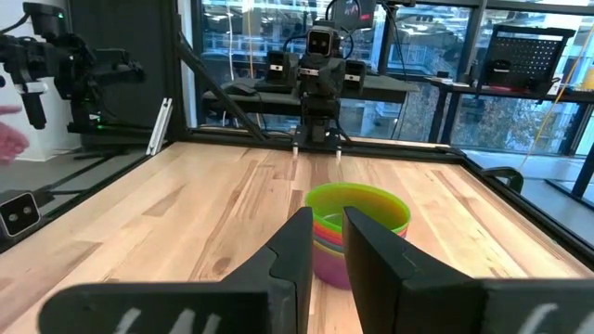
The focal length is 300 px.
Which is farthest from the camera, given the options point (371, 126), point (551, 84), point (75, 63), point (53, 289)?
point (371, 126)

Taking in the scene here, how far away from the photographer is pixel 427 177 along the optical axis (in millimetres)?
656

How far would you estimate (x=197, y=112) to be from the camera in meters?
0.87

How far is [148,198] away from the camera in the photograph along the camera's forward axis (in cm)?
48.3

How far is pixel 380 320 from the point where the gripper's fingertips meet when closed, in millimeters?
44

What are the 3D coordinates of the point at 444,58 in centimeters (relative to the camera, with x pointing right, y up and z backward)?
(162.4, 124.4, -341.1)

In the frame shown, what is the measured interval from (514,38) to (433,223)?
7.087ft

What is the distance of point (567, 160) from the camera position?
3.51 meters

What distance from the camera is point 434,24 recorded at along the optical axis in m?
3.31

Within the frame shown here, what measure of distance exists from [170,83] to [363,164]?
0.50 metres

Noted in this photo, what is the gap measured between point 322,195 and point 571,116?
4361 mm

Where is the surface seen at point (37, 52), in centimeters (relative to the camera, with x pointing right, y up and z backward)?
(-53.0, 23.1, -59.4)

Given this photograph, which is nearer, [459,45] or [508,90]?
[508,90]

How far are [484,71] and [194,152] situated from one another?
2.18 m

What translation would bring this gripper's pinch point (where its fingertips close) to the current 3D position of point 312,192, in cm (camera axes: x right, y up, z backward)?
(0.2, -1.2, -26.3)

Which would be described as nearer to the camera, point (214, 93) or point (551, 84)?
point (214, 93)

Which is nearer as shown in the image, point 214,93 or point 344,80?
point 344,80

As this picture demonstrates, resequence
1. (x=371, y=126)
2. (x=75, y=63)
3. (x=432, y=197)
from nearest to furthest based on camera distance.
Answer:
(x=432, y=197) < (x=75, y=63) < (x=371, y=126)

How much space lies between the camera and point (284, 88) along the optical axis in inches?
47.26

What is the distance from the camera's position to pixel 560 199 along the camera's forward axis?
2.72 metres

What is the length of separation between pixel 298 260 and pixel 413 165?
2.323 ft

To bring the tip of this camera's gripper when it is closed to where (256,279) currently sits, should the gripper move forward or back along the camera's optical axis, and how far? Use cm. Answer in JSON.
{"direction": "back", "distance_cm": 5.1}

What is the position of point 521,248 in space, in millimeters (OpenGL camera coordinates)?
(314, -116, -426)

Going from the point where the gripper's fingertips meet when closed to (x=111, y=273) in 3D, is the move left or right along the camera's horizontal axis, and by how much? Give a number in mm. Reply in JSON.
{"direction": "left", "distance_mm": 218}

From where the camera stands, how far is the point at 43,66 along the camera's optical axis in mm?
608

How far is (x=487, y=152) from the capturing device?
11.818ft

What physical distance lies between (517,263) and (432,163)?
381 millimetres
